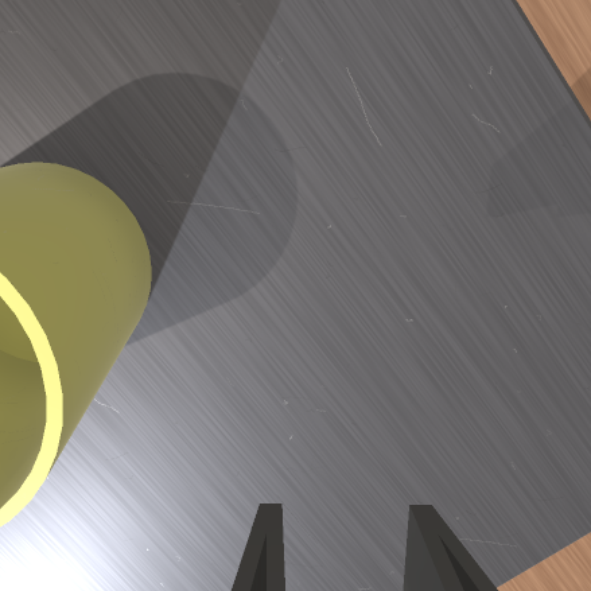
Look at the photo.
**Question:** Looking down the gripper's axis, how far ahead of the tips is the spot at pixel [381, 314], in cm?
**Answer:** 13.3cm

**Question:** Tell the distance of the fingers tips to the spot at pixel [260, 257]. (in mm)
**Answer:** 134mm

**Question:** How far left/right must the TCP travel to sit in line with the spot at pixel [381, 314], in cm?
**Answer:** 2.7cm right

